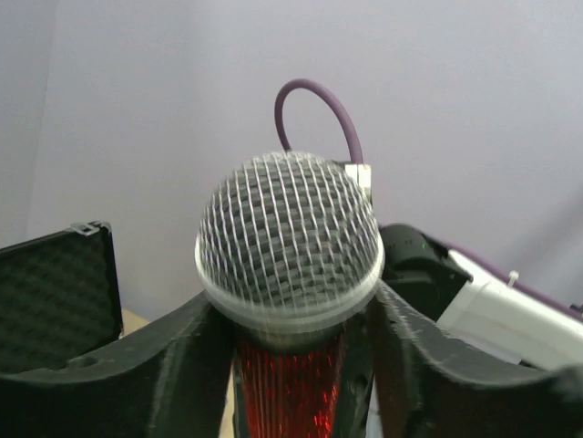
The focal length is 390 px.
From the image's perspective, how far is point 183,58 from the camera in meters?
0.67

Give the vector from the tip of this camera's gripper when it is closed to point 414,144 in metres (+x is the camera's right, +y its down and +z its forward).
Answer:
(0.189, -0.142, 0.455)

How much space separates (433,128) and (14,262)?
601mm

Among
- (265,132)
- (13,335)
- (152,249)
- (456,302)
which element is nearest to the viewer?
(456,302)

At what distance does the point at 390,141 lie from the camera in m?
0.61

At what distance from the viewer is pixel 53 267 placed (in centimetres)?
56.7

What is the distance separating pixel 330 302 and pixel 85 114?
789 mm

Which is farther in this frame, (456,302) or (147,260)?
(147,260)

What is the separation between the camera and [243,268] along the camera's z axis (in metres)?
0.10

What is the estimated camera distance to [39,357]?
0.56 metres

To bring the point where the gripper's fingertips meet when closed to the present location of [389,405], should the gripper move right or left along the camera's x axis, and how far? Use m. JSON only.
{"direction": "right", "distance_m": 0.022}

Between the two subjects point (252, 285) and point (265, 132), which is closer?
point (252, 285)

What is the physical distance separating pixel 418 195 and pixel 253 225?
0.57 meters

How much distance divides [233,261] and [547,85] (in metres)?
0.60

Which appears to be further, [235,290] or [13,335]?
[13,335]

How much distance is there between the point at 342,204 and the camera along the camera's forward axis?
0.11 metres

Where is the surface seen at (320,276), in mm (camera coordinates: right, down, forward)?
(7, 15, 98)

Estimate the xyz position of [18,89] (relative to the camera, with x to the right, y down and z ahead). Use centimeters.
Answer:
(-46.6, -22.1, 70.6)

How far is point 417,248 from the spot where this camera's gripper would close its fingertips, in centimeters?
16.8

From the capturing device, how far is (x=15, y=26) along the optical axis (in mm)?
655

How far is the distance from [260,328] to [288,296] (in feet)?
0.05

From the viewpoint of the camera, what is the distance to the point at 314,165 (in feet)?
0.36

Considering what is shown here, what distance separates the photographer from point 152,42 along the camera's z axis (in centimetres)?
67.8

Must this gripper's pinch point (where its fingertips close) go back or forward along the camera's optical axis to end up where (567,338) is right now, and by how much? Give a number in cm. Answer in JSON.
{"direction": "forward", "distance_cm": 15.8}

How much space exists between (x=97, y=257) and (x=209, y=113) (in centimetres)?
29.6

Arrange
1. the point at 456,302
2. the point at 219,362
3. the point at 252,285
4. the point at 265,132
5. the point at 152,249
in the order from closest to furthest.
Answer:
the point at 252,285, the point at 219,362, the point at 456,302, the point at 265,132, the point at 152,249

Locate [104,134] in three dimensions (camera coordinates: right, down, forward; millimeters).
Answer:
(-345, -156, 753)
